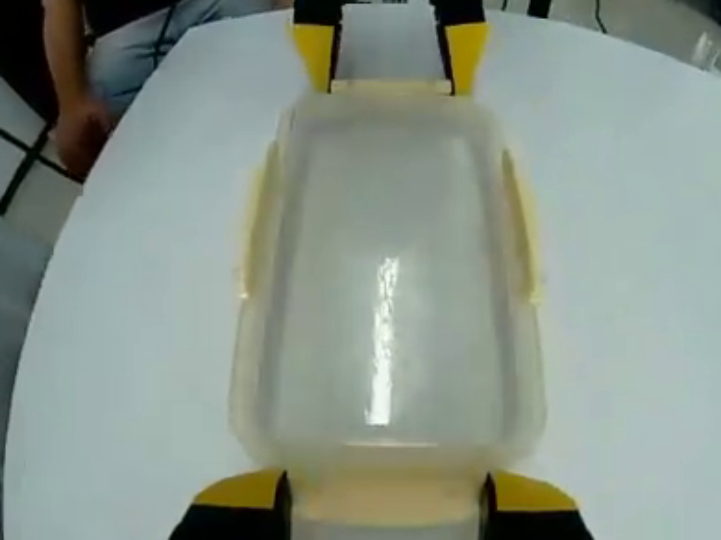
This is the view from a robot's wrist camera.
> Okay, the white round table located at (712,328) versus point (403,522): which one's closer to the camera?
point (403,522)
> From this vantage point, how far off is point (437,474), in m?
0.110 metres
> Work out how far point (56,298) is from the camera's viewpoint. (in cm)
18.1 centimetres
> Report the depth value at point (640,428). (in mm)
128 millimetres
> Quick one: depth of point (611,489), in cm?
11.8 centimetres
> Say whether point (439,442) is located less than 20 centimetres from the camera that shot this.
yep
